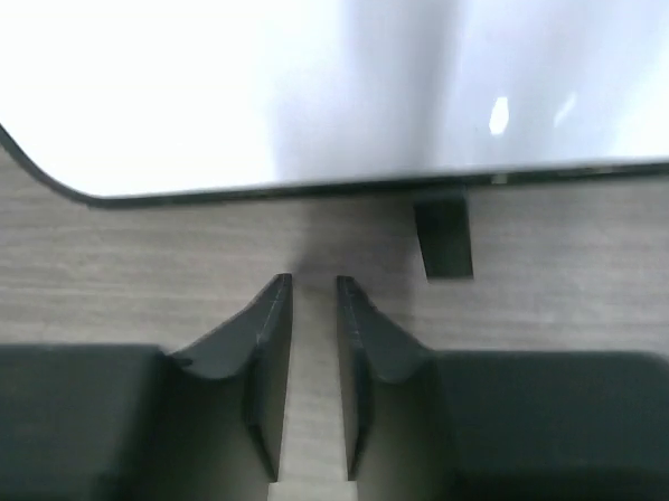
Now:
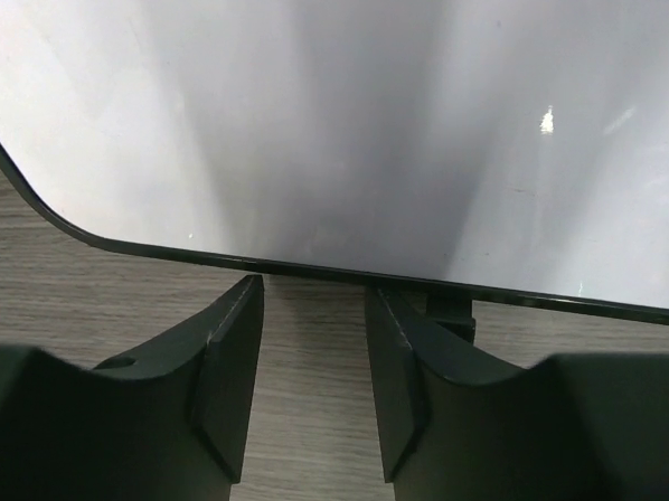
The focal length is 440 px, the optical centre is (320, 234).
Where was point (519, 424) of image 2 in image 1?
on the gripper
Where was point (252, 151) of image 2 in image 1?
out of view
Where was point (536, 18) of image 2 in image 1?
out of view
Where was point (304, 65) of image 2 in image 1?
out of view
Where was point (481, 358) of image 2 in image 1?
on the gripper
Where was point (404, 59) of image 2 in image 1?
out of view
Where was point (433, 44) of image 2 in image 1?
out of view
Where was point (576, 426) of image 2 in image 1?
on the gripper
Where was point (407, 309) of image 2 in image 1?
on the gripper
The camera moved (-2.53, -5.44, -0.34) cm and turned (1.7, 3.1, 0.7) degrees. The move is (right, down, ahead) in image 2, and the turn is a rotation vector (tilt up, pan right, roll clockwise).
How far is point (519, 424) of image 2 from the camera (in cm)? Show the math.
Same point in image 1: it moves with the camera, so can't triangulate
Depth: about 4.3 cm
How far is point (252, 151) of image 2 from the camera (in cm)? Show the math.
Same point in image 1: out of view, so can't triangulate
Depth: about 11.8 cm
